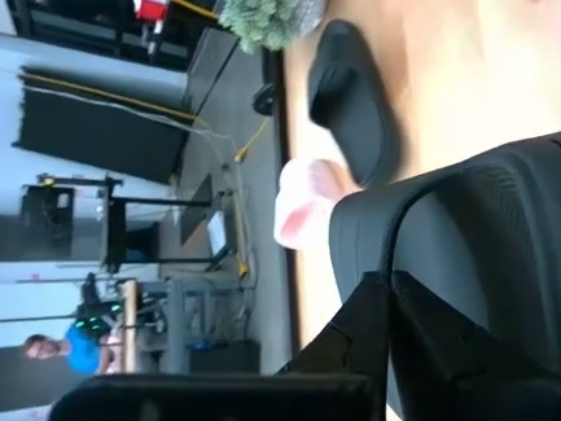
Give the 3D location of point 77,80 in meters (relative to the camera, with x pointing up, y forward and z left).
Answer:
(1.508, 5.251, 2.345)

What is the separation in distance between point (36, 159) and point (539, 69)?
5235 millimetres

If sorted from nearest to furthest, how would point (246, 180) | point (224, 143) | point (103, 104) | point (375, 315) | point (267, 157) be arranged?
point (375, 315) → point (267, 157) → point (246, 180) → point (224, 143) → point (103, 104)

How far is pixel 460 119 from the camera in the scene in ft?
1.196

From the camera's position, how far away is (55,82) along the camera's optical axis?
4923 millimetres

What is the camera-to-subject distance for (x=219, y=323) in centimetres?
371.3

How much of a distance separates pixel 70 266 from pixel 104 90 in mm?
2115

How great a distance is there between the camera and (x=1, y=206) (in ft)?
14.941

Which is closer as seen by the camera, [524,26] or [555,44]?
[555,44]

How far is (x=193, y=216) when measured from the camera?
484.1 centimetres

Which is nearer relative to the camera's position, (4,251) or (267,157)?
(267,157)

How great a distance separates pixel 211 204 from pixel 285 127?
3727 mm

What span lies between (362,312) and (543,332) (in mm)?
44

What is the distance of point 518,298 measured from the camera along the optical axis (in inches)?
3.62

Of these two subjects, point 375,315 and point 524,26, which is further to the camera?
point 524,26

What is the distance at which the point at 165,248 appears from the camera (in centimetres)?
557.2

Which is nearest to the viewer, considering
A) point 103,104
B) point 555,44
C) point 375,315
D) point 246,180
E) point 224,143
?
point 375,315

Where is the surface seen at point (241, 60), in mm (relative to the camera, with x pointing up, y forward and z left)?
(1332, 3826, 332)

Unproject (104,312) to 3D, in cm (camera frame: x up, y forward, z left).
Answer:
(-74.7, 321.2, 126.5)

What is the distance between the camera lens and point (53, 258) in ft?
13.941

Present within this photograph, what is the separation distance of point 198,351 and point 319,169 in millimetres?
2933

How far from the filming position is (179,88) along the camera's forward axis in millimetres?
5590

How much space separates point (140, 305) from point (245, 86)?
6.494 ft
